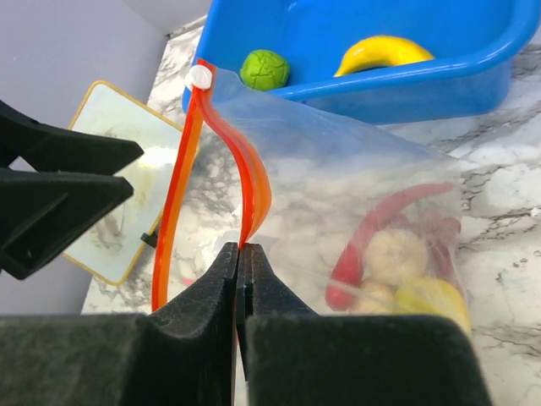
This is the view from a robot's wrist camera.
Please report the distance between the lens and point (45, 112).
27.8 in
Find the distance between point (51, 183) and the camera.
8.1 in
Of point (30, 289) and point (237, 253), which one is farther from the camera?
point (30, 289)
If you measured from the camera, how much farther would point (39, 295) be than point (407, 75)?
15.9 in
What is the distance between the camera and point (102, 57)?
31.1 in
